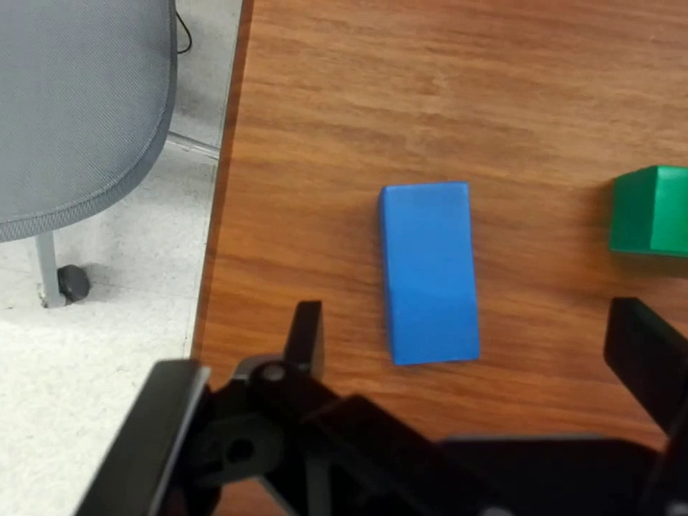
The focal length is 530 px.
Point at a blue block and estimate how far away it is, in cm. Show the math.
Pixel: (425, 217)
Edge pixels: (422, 184), (435, 361)
Size in pixels = sqrt((435 - 422)^2 + (361 - 184)^2) = 177 px
True size ≈ 6.0 cm
Distance = focal length * true size / size in pixels = 530 * 6.0 / 177 = 18.0 cm
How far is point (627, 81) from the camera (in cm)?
21.1
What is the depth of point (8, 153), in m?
0.496
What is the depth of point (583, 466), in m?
0.087
